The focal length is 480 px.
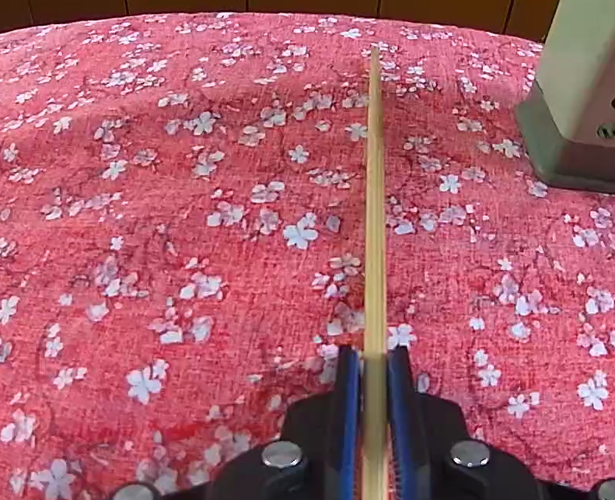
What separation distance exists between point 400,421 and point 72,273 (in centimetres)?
11.8

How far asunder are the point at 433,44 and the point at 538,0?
122.7 cm

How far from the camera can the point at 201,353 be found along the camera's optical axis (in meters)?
0.132

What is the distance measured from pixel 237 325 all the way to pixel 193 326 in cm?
1.3

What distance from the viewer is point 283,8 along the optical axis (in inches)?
49.92

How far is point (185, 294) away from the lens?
14.4cm

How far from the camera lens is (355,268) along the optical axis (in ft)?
0.494

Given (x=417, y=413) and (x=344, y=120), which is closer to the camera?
(x=417, y=413)

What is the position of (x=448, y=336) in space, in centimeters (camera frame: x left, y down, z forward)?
(-4.1, 2.6, 13.5)

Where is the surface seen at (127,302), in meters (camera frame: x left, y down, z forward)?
(0.057, 0.016, 0.142)

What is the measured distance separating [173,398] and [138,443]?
16 mm

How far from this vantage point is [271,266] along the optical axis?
0.496 feet

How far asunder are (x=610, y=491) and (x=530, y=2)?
1452mm

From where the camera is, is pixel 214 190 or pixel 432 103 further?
pixel 432 103

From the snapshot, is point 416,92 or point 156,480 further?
point 416,92

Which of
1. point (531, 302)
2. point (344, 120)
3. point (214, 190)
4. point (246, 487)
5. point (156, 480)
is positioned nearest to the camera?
point (246, 487)

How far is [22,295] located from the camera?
142 millimetres

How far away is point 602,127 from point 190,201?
0.160 m

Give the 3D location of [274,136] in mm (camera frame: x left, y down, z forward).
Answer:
(14, -46, 190)

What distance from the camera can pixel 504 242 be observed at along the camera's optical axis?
6.17 inches

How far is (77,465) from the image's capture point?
110 mm

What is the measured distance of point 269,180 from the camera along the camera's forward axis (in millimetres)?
175

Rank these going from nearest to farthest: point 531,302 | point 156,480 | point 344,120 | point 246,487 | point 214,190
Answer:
point 246,487
point 156,480
point 531,302
point 214,190
point 344,120
